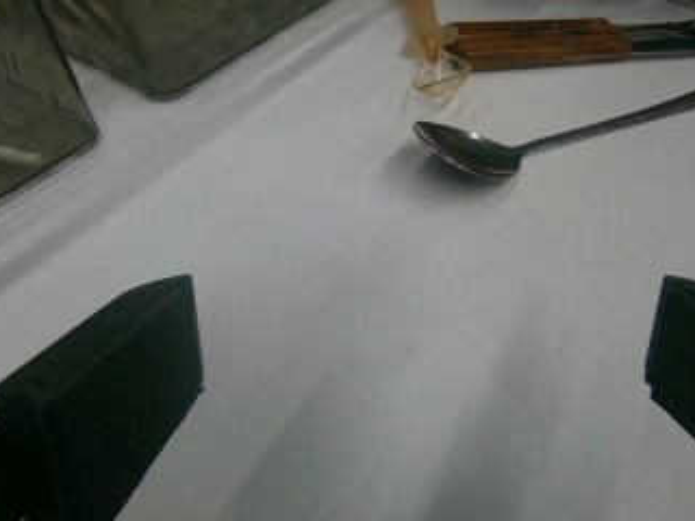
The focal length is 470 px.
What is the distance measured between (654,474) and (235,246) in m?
0.141

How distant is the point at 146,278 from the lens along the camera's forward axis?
0.153m

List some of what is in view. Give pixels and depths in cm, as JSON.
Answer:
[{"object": "metal spoon", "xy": [468, 153], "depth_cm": 17.4}]

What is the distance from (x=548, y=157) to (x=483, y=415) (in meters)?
0.118

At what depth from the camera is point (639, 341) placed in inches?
5.62

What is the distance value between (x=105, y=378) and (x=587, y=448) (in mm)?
119

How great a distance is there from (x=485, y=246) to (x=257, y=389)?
0.090m

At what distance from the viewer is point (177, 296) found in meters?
0.079

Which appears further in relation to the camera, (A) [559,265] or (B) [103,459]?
(A) [559,265]

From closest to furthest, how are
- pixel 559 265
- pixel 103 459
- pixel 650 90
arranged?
pixel 103 459 → pixel 559 265 → pixel 650 90

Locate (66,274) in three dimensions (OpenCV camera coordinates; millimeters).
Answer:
(-88, 4, 153)

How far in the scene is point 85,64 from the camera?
0.219m

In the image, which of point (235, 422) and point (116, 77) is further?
point (116, 77)

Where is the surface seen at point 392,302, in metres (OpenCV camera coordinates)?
(0.014, 0.013, 0.149)

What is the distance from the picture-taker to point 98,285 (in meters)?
0.151

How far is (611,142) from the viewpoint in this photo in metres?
0.201

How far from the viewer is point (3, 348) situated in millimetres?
138

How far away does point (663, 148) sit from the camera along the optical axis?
0.200 meters
